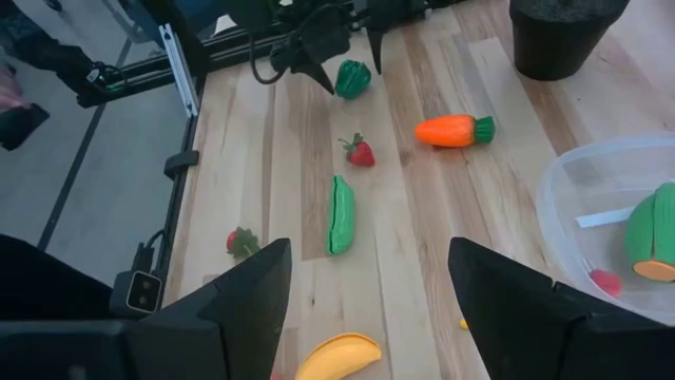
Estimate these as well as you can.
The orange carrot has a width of 3.6 centimetres.
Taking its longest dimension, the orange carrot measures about 9.0 centimetres.
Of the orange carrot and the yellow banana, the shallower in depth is the yellow banana.
